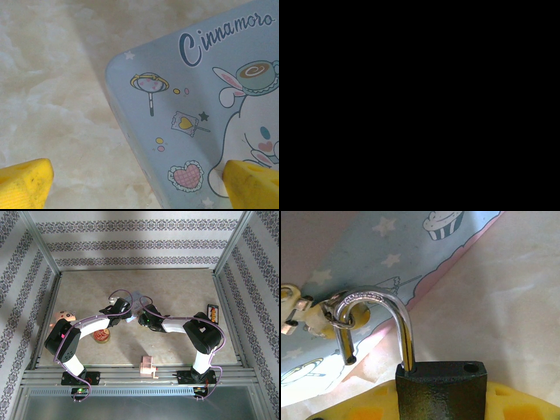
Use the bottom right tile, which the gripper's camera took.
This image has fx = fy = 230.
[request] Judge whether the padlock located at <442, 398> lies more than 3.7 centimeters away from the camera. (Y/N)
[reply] Y.
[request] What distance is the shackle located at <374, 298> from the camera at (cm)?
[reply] 7.2 centimeters.
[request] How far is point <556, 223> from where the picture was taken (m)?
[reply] 0.080 meters.
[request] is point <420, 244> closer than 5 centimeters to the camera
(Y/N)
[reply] N.
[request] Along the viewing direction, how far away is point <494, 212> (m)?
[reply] 0.088 meters.
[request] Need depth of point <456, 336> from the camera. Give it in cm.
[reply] 10.2 centimeters.
